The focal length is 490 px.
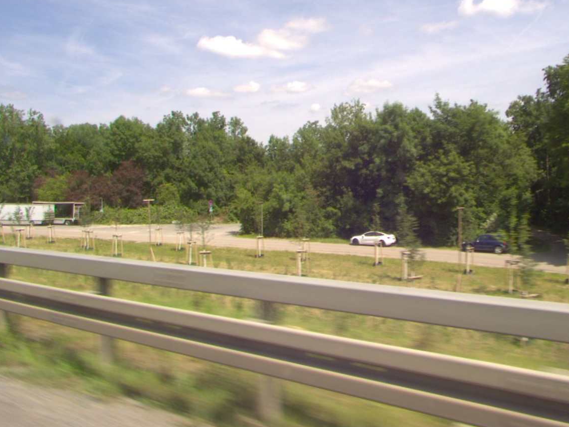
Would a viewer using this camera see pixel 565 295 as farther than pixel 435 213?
No

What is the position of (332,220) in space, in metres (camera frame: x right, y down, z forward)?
(5.42, 0.72, 54.75)

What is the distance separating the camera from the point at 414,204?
47.6 metres

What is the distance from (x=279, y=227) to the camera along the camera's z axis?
188 ft

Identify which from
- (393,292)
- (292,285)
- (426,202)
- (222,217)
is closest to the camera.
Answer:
(393,292)

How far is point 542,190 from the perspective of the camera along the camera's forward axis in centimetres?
6278

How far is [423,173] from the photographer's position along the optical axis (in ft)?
150

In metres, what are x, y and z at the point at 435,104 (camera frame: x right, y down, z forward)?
(16.50, -11.43, 51.62)

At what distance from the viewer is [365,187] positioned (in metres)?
54.6

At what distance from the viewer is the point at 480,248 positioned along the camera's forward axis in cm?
4174

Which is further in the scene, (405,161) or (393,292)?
(405,161)

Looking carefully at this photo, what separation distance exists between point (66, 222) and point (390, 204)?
56257 millimetres

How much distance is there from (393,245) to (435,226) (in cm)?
458

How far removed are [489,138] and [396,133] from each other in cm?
1112

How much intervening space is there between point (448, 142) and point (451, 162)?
1094 centimetres

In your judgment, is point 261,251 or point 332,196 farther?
point 332,196

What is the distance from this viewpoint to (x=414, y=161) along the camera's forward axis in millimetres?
48685

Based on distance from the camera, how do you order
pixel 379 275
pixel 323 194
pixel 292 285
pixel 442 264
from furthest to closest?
pixel 323 194 > pixel 442 264 > pixel 379 275 > pixel 292 285

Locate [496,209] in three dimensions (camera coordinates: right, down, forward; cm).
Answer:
(2033, -33, 4496)

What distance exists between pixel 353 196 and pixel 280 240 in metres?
9.36

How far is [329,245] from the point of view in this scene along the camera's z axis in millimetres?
49980

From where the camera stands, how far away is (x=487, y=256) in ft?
133

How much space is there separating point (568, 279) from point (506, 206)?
17583 millimetres
